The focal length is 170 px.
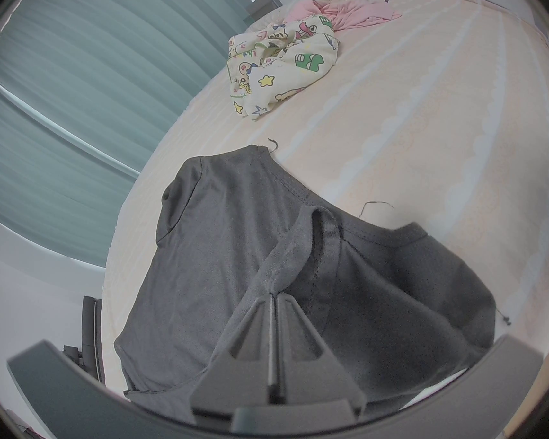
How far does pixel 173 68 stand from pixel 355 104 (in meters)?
1.520

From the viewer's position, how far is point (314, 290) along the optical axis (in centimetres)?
10.7

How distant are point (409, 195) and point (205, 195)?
0.769ft

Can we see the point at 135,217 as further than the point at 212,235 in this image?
Yes

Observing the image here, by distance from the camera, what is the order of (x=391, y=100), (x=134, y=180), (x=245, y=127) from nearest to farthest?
(x=391, y=100), (x=245, y=127), (x=134, y=180)

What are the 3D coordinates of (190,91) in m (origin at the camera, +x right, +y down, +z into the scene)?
(-0.680, -1.036, 1.037)

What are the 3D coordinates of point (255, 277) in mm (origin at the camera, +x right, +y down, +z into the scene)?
(-15, 46, 129)

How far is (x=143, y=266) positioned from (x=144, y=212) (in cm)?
23.7

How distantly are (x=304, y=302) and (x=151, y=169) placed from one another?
0.910m

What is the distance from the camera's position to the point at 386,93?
126 mm

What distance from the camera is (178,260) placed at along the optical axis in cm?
21.7

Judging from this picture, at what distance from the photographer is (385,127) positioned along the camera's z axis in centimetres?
11.9

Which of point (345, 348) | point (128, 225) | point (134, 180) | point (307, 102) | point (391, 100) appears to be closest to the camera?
point (345, 348)

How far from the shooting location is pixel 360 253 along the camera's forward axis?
100 mm

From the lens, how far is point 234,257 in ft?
0.520

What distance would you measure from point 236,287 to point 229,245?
0.043 meters

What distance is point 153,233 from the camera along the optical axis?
340mm

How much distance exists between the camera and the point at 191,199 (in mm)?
248

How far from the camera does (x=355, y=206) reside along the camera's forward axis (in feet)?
0.382

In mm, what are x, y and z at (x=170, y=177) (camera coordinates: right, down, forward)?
(-290, -115, 406)

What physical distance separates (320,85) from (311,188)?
0.169 m

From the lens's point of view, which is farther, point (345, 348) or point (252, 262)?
point (252, 262)
